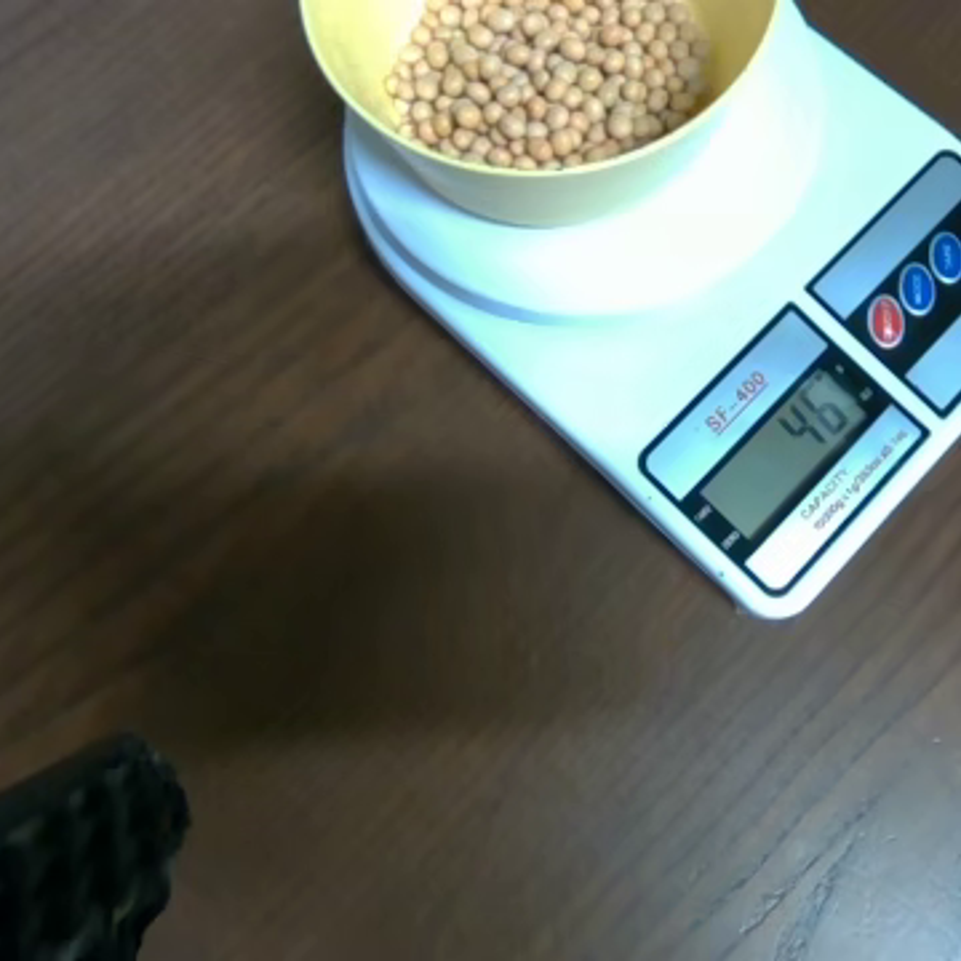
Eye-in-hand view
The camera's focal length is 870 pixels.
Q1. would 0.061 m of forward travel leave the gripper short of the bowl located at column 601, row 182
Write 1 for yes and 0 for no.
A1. 1

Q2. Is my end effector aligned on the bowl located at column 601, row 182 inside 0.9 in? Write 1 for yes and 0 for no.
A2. 0

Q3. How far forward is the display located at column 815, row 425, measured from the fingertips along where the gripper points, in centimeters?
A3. 16 cm.

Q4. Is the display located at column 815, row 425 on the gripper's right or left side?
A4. The answer is right.

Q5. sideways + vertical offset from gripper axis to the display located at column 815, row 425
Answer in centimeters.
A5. Shift 6 cm right and 2 cm down.

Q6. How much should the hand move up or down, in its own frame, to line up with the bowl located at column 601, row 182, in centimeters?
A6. Shift 5 cm up.

